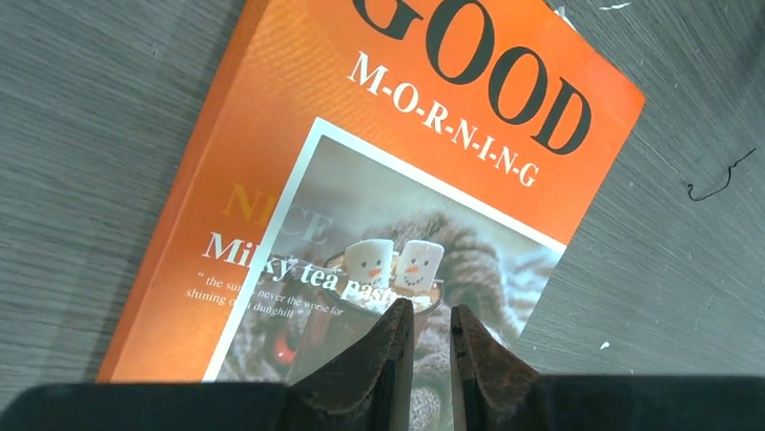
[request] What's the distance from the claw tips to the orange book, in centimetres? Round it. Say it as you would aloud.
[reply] seven centimetres
